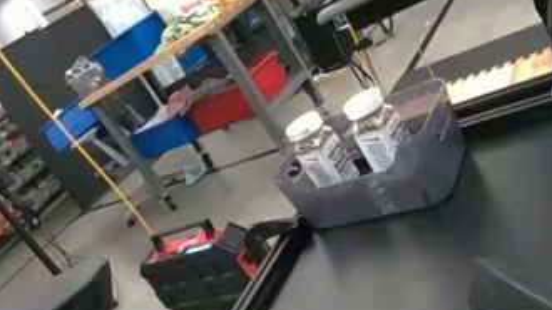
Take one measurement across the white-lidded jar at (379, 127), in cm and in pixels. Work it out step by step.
Real span ~ 5.4 cm
Edges: (355, 140), (400, 117)
Apparent span = sqrt((400 - 355)**2 + (140 - 117)**2) = 51 px
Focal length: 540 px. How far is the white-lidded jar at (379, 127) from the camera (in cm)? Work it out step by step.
Depth = focal length * real span / apparent span = 540 * 5.4 / 51 = 57.2 cm
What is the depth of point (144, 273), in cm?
230.7
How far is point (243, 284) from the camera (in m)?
2.058
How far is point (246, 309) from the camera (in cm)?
57.0
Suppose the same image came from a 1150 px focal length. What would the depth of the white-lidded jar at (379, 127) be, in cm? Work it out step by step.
Depth = focal length * real span / apparent span = 1150 * 5.4 / 51 = 121.8 cm
